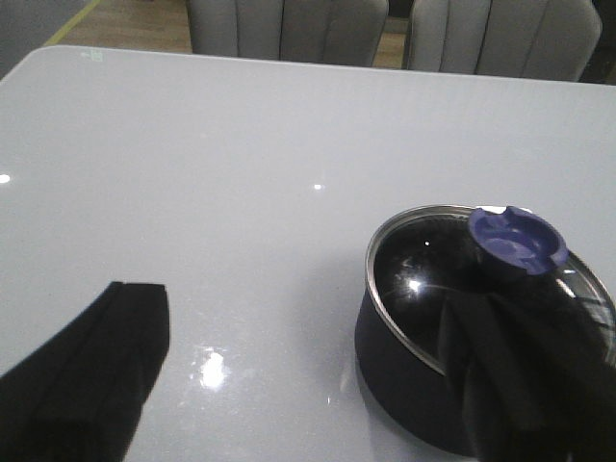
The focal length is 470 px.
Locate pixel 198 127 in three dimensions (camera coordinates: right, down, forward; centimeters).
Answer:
(-14.6, -10.9, 62.6)

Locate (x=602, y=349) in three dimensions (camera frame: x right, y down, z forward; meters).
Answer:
(0.189, 0.091, 0.307)

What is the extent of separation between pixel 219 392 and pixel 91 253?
18.7 centimetres

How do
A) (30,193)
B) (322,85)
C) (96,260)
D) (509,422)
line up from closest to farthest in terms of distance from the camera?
(509,422) < (96,260) < (30,193) < (322,85)

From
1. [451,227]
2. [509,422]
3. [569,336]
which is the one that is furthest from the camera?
[451,227]

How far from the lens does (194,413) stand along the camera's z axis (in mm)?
333

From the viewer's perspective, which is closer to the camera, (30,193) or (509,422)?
(509,422)

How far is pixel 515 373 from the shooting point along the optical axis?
3.23 inches

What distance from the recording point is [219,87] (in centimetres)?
72.0

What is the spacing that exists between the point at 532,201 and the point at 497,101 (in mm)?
272

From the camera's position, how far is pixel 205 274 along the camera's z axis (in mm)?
432

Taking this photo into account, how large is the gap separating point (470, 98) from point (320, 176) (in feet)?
1.182

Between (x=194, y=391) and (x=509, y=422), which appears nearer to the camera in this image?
(x=509, y=422)

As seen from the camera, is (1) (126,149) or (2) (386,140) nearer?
(1) (126,149)

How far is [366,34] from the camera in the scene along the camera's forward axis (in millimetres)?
1174

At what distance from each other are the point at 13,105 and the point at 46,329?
0.381 meters

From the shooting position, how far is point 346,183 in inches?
22.21

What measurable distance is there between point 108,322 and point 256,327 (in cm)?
31.1

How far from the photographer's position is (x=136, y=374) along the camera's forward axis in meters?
0.087

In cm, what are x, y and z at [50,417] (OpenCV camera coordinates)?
(-3.7, 3.0, 6.9)

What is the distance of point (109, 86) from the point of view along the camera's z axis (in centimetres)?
68.4

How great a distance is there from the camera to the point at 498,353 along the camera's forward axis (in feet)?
0.284

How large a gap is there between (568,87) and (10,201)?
88.7 cm
